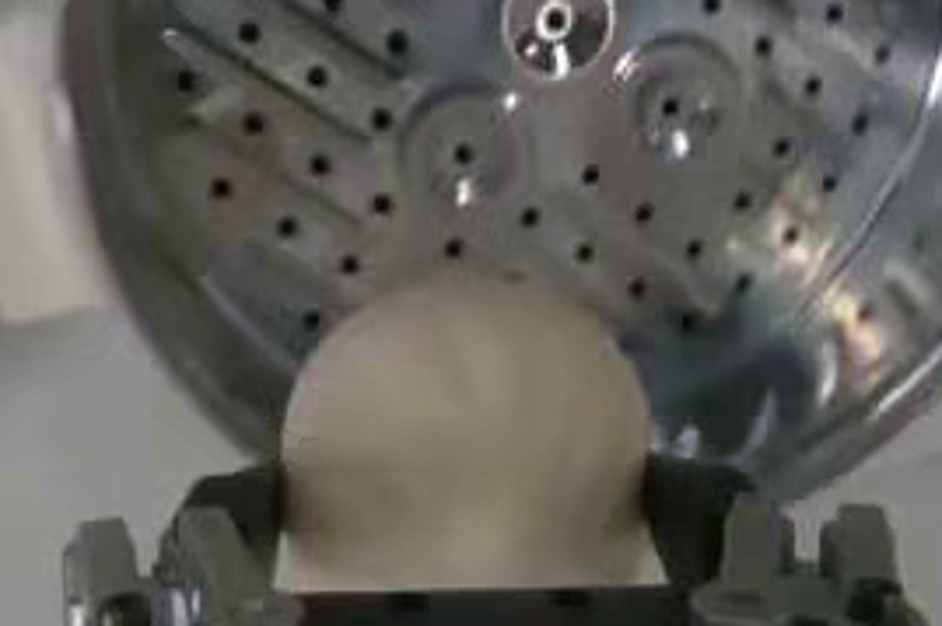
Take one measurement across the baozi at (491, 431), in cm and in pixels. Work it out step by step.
Actual size ~ 7.4 cm
Edge pixels: (285, 431), (653, 431)
Apparent size = 653 - 285 = 368 px
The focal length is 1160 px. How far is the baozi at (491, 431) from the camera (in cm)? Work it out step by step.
Distance = focal length * actual size / apparent size = 1160 * 7.4 / 368 = 23.3 cm
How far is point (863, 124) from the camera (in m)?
0.40
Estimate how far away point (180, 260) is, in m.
0.35
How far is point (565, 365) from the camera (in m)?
0.23
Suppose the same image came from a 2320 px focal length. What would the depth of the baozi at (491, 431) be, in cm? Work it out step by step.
Distance = focal length * actual size / apparent size = 2320 * 7.4 / 368 = 46.7 cm
